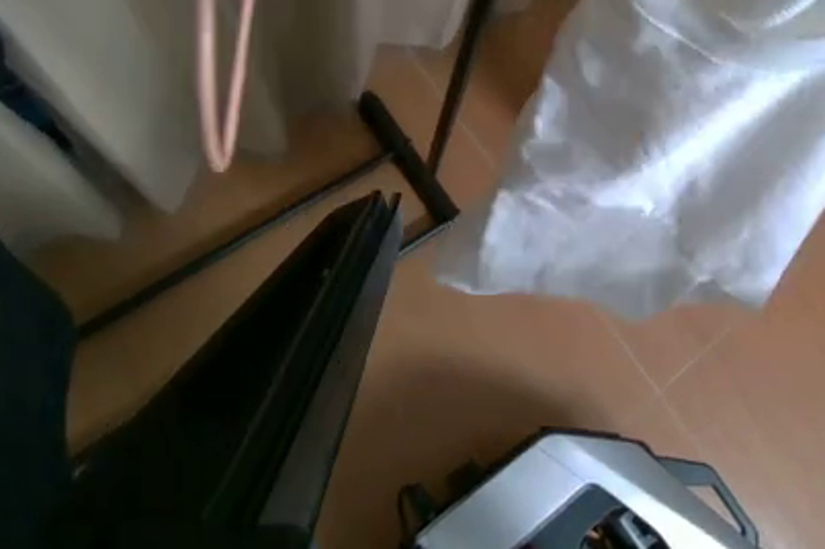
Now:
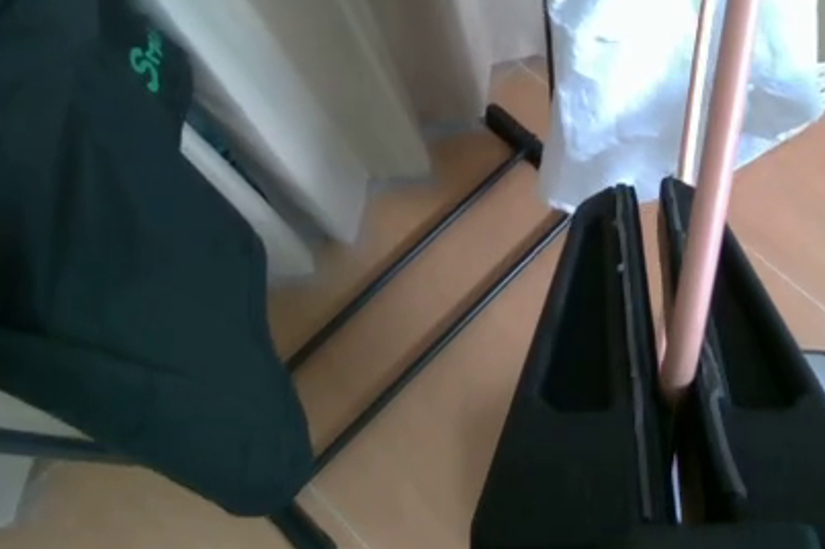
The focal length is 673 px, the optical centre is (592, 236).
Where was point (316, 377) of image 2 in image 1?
[104, 354]
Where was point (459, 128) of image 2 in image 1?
[326, 108]
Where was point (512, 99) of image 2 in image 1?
[394, 92]
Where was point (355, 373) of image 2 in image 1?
[147, 362]
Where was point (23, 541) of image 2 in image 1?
out of view
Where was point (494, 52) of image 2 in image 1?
[383, 36]
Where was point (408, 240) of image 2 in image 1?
[241, 222]
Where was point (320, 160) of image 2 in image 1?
[153, 133]
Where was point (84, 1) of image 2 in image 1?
out of view
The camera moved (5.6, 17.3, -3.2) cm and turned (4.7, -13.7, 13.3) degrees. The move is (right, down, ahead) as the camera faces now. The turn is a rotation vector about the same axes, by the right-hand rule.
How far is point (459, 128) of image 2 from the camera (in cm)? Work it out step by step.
Same point in image 1: (326, 108)
Lens distortion: small
Corrected for the turn = (326, 108) rotated by (-4.7, 13.7, -13.3) degrees = (485, 212)
Disparity in y = 212 - 128 = 84 px
Pixels from centre = 212 - 236 = -24 px
Depth = (focal length * move down - pixels from centre * move ahead) / disparity = (673 * 17.3 - (-24) * (-3.2)) / 84 = (11642.9 - 76.8) / 84 = 11566.1 / 84 = 137.7 cm
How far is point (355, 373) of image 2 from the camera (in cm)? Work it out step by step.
Same point in image 1: (147, 362)
Lens distortion: small
Corrected for the turn = (147, 362) rotated by (-4.7, 13.7, -13.3) degrees = (383, 476)
Disparity in y = 476 - 373 = 103 px
Pixels from centre = 476 - 236 = 240 px
Depth = (focal length * move down - pixels from centre * move ahead) / disparity = (673 * 17.3 - 240 * (-3.2)) / 103 = (11642.9 - (-768)) / 103 = 12410.9 / 103 = 120.5 cm
